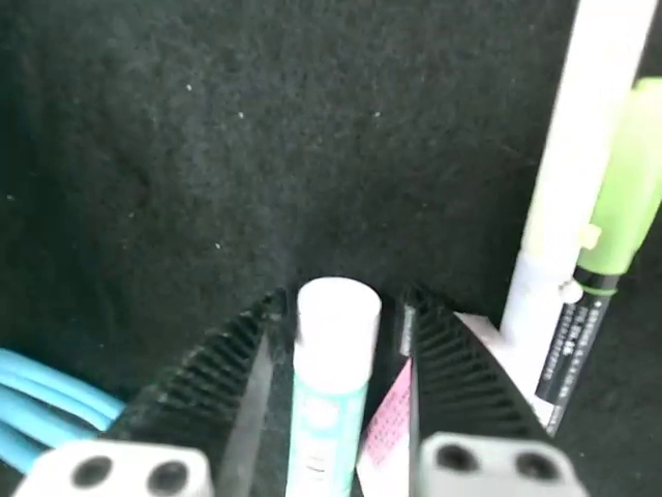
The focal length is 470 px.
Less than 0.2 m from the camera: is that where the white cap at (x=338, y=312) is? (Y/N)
Y
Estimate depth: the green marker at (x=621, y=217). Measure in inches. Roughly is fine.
Approximately 4 in.
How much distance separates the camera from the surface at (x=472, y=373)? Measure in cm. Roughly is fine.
I'd estimate 10 cm.
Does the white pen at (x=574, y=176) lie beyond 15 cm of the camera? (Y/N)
N
